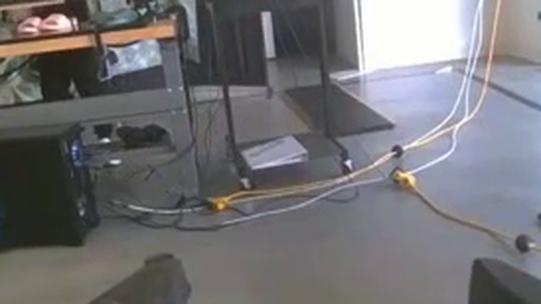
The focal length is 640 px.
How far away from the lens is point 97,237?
9.019ft

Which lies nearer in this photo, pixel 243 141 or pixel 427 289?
pixel 427 289

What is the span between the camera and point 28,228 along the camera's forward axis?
8.866 feet

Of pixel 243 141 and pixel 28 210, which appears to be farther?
pixel 243 141

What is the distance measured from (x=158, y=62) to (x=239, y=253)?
1.02m

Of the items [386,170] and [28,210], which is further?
[386,170]

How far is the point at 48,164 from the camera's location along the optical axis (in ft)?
8.56

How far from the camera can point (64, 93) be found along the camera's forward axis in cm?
299.4

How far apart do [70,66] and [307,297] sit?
1.59 meters

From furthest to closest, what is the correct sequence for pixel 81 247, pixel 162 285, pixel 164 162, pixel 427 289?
pixel 164 162, pixel 81 247, pixel 427 289, pixel 162 285

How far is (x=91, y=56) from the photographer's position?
9.566 ft

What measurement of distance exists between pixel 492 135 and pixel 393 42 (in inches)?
74.75

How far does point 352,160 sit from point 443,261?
1.16 metres

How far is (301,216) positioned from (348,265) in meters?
0.49

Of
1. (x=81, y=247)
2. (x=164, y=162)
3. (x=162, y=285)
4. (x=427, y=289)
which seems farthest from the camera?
(x=164, y=162)

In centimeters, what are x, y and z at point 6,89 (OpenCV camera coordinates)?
(-124.8, -29.2, 304.8)

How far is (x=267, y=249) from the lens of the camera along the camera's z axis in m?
2.47

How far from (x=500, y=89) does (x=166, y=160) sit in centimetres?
253.8

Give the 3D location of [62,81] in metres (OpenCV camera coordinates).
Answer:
(-0.964, -0.322, 2.986)

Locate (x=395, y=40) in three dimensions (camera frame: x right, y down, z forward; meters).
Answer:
(1.015, -0.898, 5.226)

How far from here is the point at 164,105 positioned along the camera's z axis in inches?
113.94

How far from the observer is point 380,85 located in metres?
4.91

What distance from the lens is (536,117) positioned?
375.3 centimetres
